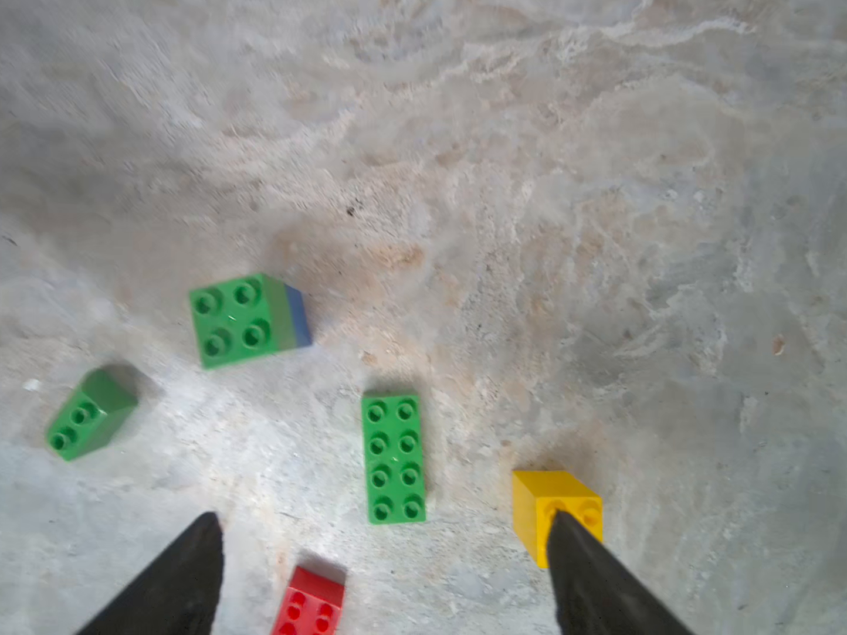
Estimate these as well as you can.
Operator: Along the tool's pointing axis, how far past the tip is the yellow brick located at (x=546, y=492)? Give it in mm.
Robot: About 80 millimetres along the axis.
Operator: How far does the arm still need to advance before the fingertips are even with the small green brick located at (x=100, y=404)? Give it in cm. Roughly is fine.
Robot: It's 11 centimetres.
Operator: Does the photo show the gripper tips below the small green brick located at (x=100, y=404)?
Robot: Yes.
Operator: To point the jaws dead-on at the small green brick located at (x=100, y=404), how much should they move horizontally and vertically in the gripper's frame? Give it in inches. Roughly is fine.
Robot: To center the small green brick located at (x=100, y=404) on the tool axis, the gripper moves 6 inches to the left and 2 inches down.
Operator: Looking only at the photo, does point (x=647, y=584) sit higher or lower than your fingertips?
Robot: Point (x=647, y=584) is lower in the photo.
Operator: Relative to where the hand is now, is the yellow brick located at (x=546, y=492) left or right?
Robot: Right.
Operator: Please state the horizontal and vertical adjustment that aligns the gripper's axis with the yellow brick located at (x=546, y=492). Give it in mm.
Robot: The alignment correction needed for the yellow brick located at (x=546, y=492) in the end effector's frame is 85 millimetres to the right and 84 millimetres down.
